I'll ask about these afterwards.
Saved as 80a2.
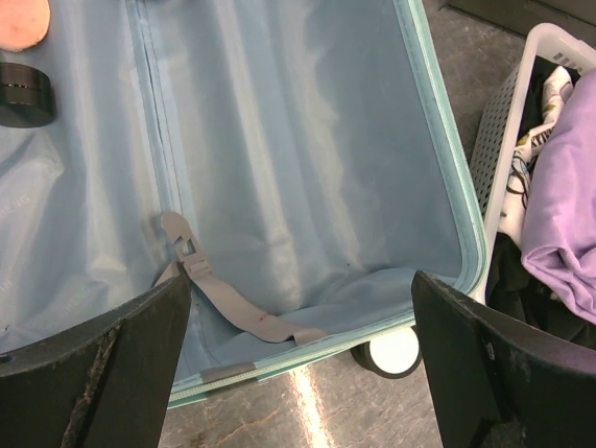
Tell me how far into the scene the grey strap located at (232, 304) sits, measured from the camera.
33.5 cm
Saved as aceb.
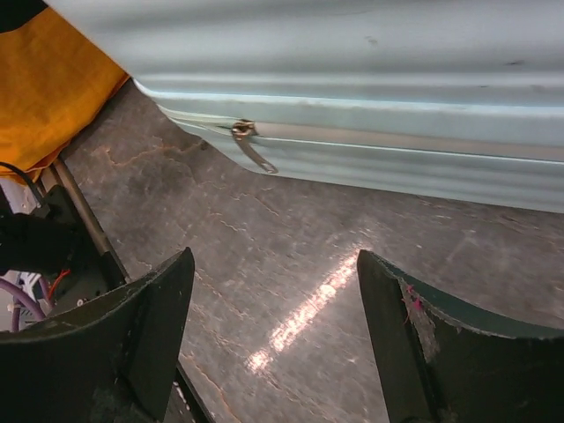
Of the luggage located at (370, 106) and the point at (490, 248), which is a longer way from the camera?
The point at (490, 248)
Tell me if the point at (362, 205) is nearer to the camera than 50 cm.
Yes
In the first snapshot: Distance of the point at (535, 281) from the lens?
34.8 cm
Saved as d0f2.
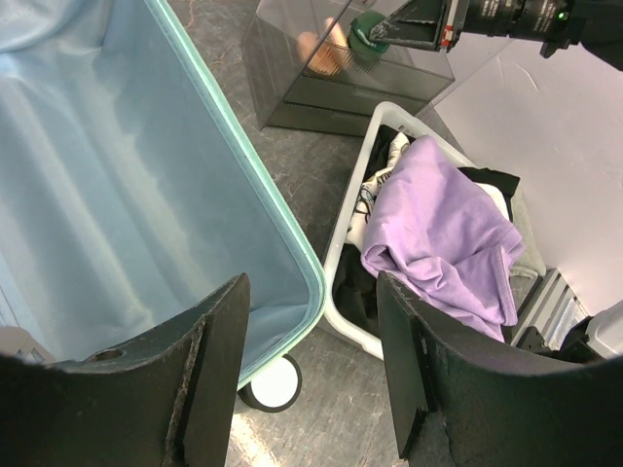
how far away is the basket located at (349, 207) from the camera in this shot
41.1 cm
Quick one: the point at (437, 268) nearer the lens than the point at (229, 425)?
No
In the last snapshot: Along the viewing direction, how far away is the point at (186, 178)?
39.8 cm
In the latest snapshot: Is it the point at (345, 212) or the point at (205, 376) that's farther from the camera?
The point at (345, 212)
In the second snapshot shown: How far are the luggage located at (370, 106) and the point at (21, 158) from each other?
49.9 cm
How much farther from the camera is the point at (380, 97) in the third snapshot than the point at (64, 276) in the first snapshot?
22.5 cm
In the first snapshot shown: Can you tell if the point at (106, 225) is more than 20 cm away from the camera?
Yes
